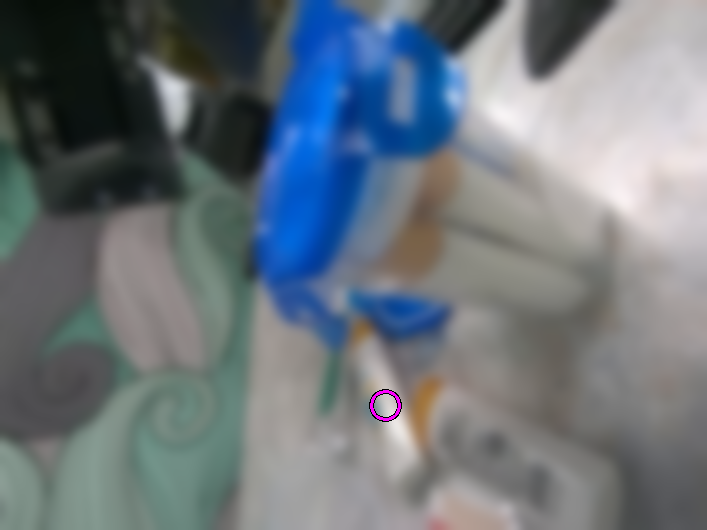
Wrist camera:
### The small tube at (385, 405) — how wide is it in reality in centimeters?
3.2 centimetres

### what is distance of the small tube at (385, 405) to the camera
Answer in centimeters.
26.8 centimetres.

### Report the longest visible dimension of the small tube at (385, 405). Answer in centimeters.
Estimated 12.2 centimetres.

